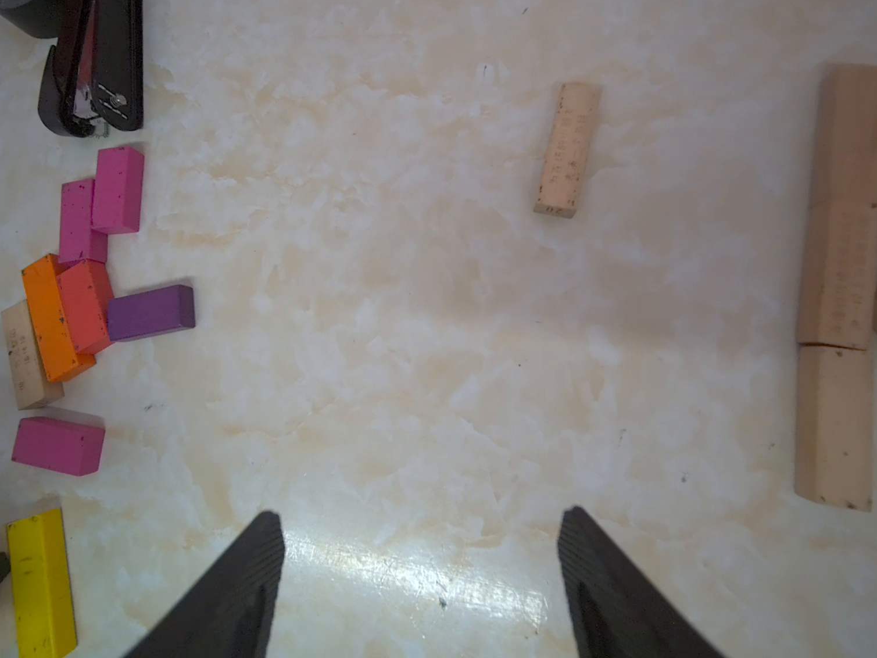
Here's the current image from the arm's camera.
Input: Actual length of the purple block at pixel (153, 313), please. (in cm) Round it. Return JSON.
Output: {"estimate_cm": 6}
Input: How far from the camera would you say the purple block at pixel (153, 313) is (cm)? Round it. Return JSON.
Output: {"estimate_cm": 28}
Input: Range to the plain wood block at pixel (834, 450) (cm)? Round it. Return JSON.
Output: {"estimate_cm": 20}
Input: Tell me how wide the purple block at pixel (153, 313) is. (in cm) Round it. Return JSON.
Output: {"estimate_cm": 3}
